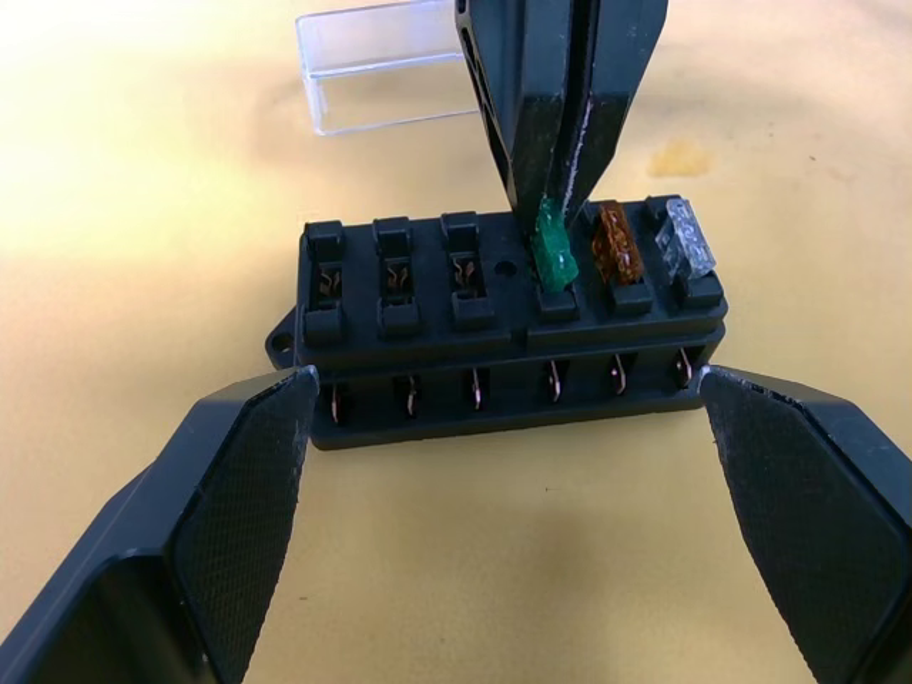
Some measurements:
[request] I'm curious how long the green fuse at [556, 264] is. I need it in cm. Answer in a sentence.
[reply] The estimated length of the green fuse at [556, 264] is 1.9 centimeters.
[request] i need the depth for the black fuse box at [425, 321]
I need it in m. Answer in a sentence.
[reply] The black fuse box at [425, 321] sits 0.128 meters from the camera.
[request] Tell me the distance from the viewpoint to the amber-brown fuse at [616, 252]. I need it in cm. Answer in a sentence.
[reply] Measured from the camera, the amber-brown fuse at [616, 252] is 12.9 centimeters away.
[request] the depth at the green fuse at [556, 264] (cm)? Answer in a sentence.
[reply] Along the camera's viewing axis, the green fuse at [556, 264] is 12.4 centimeters out.
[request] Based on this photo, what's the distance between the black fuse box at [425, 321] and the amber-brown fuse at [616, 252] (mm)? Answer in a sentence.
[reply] The straight-line distance between the black fuse box at [425, 321] and the amber-brown fuse at [616, 252] is 47 millimeters.
